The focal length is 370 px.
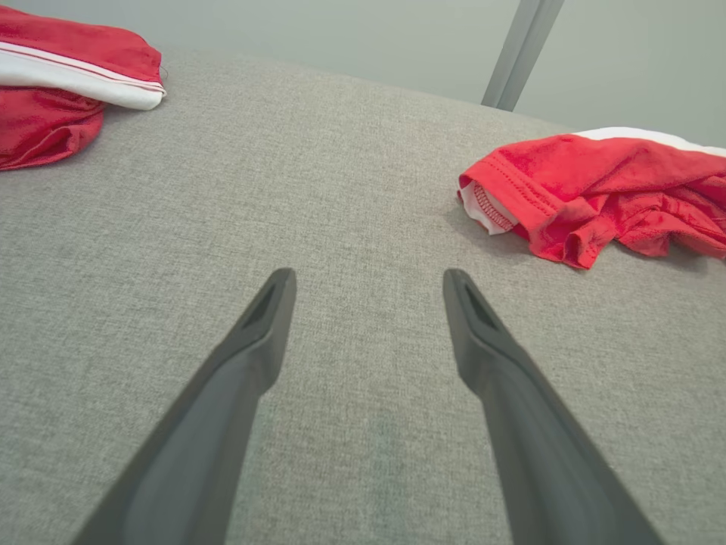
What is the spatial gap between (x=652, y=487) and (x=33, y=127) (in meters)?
0.349

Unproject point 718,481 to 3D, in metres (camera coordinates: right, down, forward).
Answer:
(0.153, 0.090, 0.154)

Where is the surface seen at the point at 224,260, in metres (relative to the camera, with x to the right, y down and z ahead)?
(-0.067, -0.006, 0.179)

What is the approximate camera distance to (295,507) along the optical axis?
0.415ft

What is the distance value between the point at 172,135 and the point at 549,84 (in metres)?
0.686

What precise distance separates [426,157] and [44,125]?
0.791 feet

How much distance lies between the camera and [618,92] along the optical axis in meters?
0.665

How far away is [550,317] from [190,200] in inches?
7.92

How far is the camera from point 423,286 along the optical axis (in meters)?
0.189

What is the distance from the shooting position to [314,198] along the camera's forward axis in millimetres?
218

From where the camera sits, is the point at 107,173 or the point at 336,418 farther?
the point at 107,173

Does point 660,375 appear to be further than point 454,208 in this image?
No

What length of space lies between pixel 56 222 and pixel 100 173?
42 mm

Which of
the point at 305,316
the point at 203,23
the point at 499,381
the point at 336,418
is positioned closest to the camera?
the point at 499,381

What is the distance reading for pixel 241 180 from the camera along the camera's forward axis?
0.219 m

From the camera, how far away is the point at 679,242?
9.91 inches

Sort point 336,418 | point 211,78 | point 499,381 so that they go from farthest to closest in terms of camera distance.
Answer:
point 211,78 > point 336,418 > point 499,381

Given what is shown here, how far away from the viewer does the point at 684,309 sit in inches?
8.29

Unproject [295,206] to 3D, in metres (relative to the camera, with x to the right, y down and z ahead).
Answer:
(-0.039, -0.038, 0.211)

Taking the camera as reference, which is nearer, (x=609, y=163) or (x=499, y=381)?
(x=499, y=381)

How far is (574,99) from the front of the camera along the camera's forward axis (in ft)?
2.235

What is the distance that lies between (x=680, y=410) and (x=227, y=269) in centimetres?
22.3

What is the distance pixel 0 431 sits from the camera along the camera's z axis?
0.401 ft
